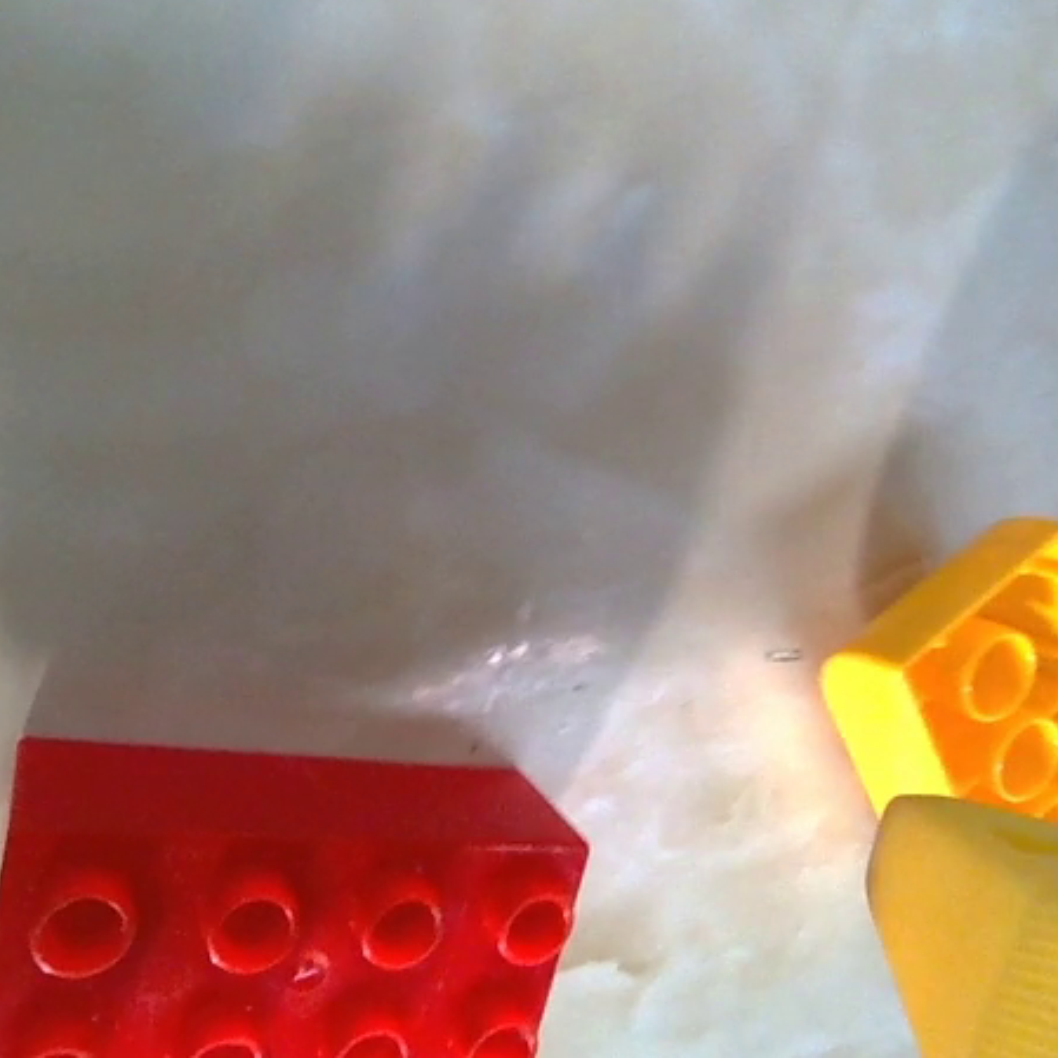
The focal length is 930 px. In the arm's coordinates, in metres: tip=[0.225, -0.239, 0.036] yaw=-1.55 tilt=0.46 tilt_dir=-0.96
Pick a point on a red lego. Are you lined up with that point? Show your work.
Red lego: pixel (293, 903)
Going straight down, the gripper lands at: (392, 796)
Error right in the image ≈ -0.013 m
Error up in the image ≈ -0.006 m
Image right, in the arm's axes = (cos(yaw), sin(yaw)) = (cos(-1.55), sin(-1.55)) = (0.021, -1.000)
Image up, in the arm's axes = (-sin(yaw), cos(yaw)) = (1.000, 0.021)
Move = error right × image right + error up × image up = -0.013 × (0.021, -1.000) + (-0.006) × (1.000, 0.021) = (-0.006, 0.013) m
Target = tip + move = (0.225, -0.239) + (-0.006, 0.013) = (0.219, -0.226) m
Distance to move = √((-0.006)² + 0.013²) = 0.014 m
Lined up (within 0.02 m)? 0.014 < 0.02, so yes
